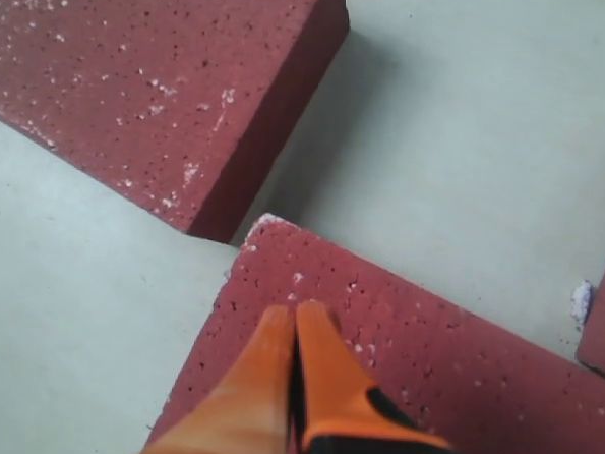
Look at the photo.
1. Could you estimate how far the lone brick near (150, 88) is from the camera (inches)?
7.7 in.
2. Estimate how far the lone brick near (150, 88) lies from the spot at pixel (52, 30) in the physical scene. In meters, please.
0.052 m.
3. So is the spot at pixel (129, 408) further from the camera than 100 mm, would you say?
Yes.
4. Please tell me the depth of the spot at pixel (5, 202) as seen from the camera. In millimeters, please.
258 mm.
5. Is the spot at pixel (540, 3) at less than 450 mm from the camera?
Yes.
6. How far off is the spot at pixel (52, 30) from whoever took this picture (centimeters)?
20.6 cm.
